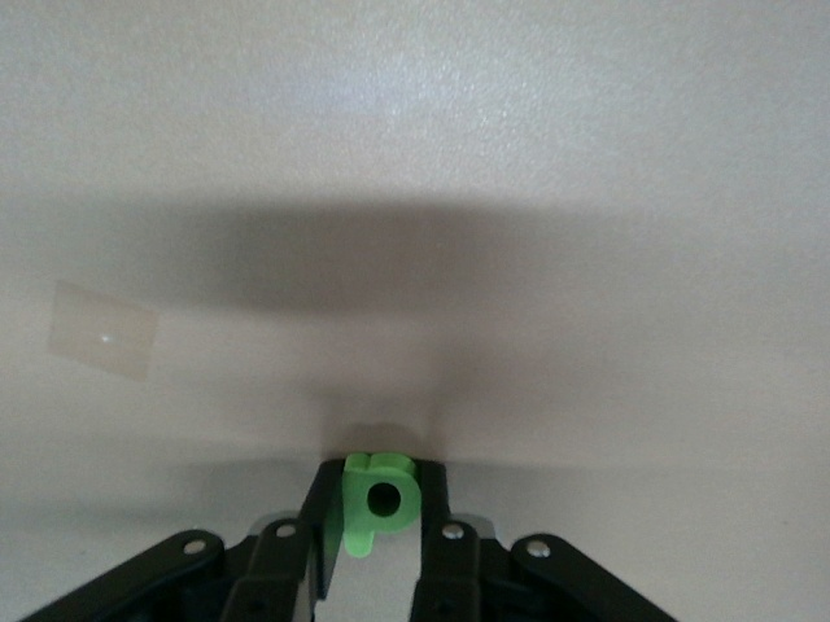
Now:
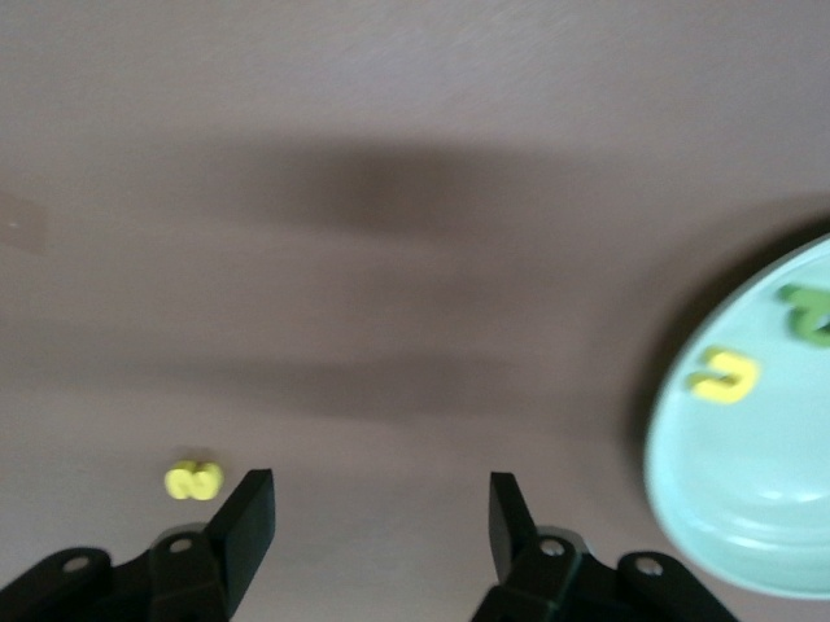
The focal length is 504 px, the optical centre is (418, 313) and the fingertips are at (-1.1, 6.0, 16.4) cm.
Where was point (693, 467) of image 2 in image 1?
out of view
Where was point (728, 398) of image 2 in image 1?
out of view
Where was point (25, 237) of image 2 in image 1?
[121, 355]
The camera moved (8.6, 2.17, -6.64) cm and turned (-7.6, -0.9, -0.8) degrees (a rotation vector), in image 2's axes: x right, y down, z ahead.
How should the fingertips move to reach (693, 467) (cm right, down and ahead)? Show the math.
Match in image 1: out of view, so can't triangulate
Estimated depth ~ 24.3 cm
Right of the camera ~ 13.4 cm
Down from the camera ~ 7.5 cm
From the fingertips = (right, down, depth) - fingertips = (13.4, 7.5, 24.3) - (-1.1, 6.0, 16.4) = (14.5, 1.5, 7.9) cm
Would the fingertips close on that exact spot? no
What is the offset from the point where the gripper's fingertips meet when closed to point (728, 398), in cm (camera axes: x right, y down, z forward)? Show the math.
Match in image 1: out of view, so can't triangulate
Estimated depth ~ 22.4 cm
Right of the camera ~ 13.9 cm
Down from the camera ~ 3.9 cm
From the fingertips = (right, down, depth) - fingertips = (13.9, 3.9, 22.4) - (-1.1, 6.0, 16.4) = (15.0, -2.1, 6.0) cm
Would the fingertips close on that exact spot? no
